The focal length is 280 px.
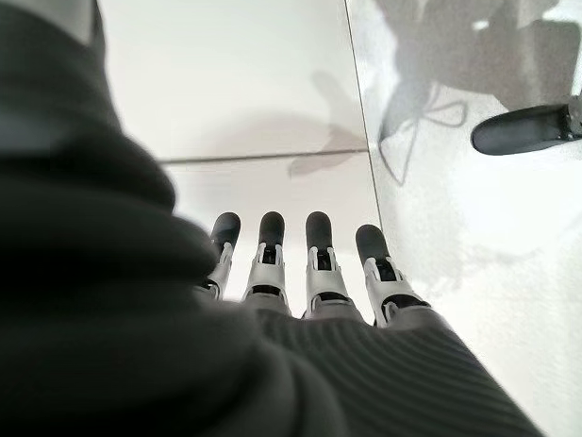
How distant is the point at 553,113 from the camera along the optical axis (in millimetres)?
372

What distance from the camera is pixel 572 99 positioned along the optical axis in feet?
1.220

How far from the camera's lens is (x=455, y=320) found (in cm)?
48.8

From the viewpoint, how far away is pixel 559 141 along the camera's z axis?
38.0 centimetres

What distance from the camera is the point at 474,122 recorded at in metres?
0.425

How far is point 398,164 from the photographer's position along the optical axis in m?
0.478
